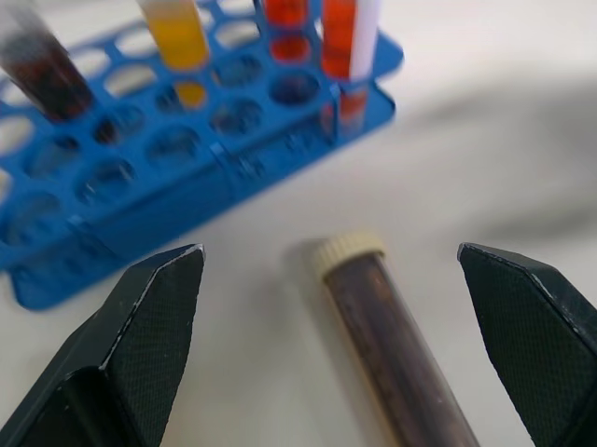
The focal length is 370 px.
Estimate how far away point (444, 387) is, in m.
0.140
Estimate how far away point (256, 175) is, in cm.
21.7
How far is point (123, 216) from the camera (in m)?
0.173
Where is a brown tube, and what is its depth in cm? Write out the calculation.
Position in the image: (411, 391)
Edges: (359, 364), (420, 335)
Size in pixels = √((420 - 359)² + (364 - 335)²) = 68 px
Real size ≈ 2.8 cm
Distance = focal length × real size / size in pixels = 370 × 2.8 / 68 = 15.2 cm
